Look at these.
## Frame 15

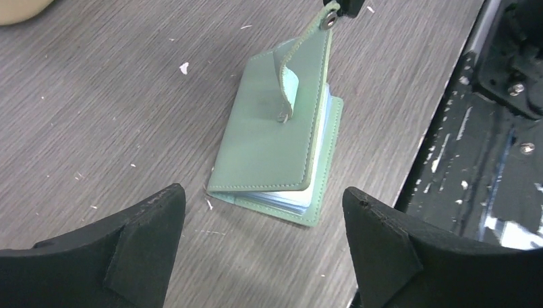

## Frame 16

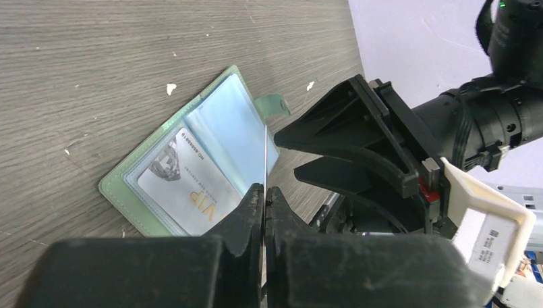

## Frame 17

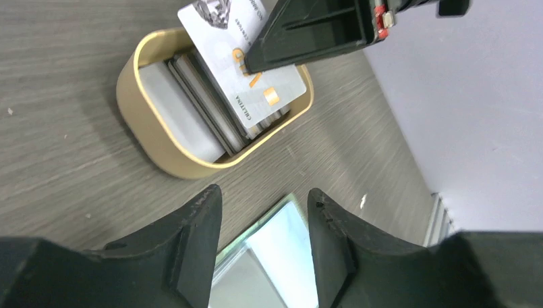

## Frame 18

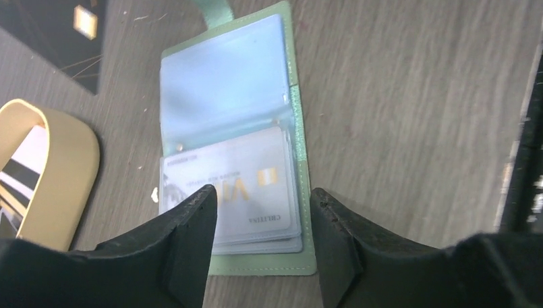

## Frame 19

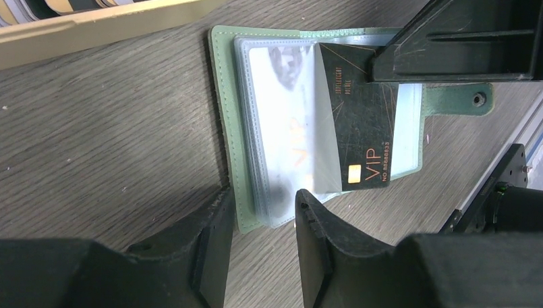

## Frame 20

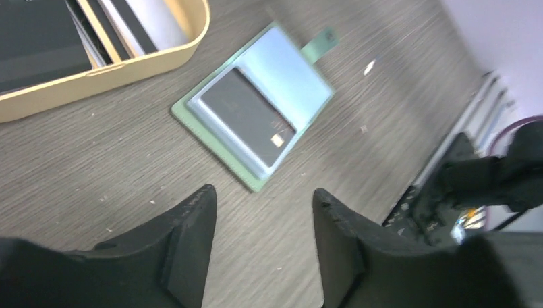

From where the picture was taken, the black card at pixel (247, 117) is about 10.3 in away.
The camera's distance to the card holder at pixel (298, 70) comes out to 12.4 in.
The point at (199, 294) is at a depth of 4.0 in.
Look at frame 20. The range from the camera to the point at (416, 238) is 14.0 in.
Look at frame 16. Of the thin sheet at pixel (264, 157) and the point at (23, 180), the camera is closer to the point at (23, 180).
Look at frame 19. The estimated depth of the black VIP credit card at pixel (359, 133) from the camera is 6.8 in.
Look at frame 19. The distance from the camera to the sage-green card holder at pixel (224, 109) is 5.6 in.
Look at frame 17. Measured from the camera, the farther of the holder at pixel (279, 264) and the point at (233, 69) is the holder at pixel (279, 264).
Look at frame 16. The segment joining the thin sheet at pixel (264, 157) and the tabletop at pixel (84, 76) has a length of 6.5 in.
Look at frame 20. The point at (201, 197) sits 4.8 in from the camera.
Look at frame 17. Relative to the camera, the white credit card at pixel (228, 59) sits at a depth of 7.5 in.
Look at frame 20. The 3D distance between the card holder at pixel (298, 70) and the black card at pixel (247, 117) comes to 3.7 in.
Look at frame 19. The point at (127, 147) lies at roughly 4.8 in from the camera.
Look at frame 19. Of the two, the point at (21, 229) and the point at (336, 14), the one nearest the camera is the point at (21, 229).
